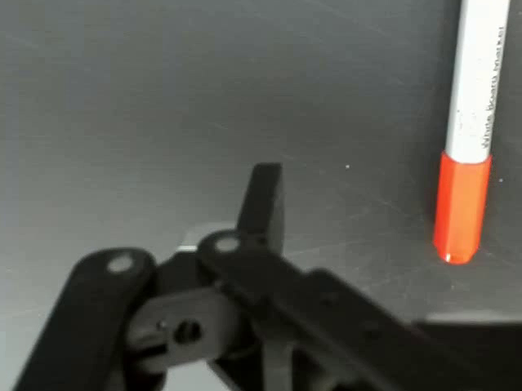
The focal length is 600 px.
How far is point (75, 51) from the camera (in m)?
0.24
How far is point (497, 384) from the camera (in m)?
0.07
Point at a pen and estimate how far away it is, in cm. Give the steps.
Pixel: (475, 86)
Opposite edges: (452, 86), (497, 91)
Apparent span = √((497 − 452)² + (91 − 86)²) = 45 px
Actual span ≈ 1.7 cm
Distance = focal length × actual span ÷ apparent span = 600 × 1.7 ÷ 45 = 22.7 cm
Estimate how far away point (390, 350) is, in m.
0.08
